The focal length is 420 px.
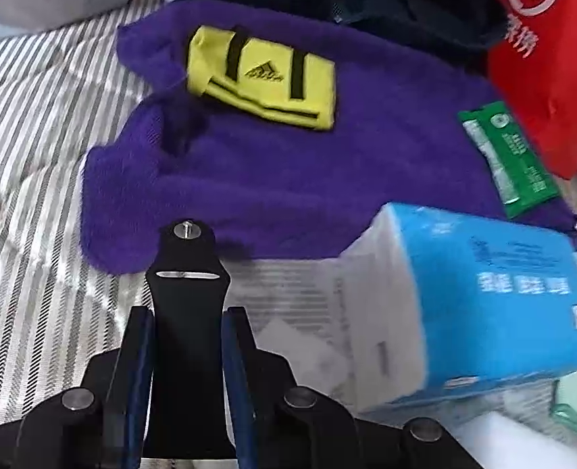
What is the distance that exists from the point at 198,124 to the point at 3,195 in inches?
4.94

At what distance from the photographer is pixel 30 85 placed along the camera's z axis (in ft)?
0.789

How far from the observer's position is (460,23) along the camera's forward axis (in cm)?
35.1

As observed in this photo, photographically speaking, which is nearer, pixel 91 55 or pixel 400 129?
pixel 91 55

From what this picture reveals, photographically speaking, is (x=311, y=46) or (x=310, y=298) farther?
(x=311, y=46)

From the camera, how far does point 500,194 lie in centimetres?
32.5

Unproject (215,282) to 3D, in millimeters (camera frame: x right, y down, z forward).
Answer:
(-23, 15, 128)

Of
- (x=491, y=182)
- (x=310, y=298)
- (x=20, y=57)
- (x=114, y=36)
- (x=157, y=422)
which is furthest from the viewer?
(x=491, y=182)

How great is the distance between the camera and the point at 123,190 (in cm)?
17.3

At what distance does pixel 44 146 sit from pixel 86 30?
0.150m

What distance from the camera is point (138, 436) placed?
0.073 metres

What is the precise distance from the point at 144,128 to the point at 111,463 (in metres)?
0.169

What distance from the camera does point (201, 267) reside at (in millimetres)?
130

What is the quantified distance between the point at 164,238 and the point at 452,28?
363 mm

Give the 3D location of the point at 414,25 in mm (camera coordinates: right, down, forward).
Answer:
(124, -182, 330)

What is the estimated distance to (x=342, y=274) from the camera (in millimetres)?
229

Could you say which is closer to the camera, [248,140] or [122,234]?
[122,234]

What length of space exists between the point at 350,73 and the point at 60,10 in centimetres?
25.8

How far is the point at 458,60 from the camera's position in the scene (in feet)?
1.197

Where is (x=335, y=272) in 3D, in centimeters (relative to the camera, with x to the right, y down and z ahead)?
(2.6, 2.1, 23.0)

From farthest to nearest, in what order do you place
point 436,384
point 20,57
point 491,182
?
1. point 491,182
2. point 20,57
3. point 436,384

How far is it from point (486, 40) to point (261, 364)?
36.8cm

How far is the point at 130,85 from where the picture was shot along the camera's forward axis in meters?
0.270
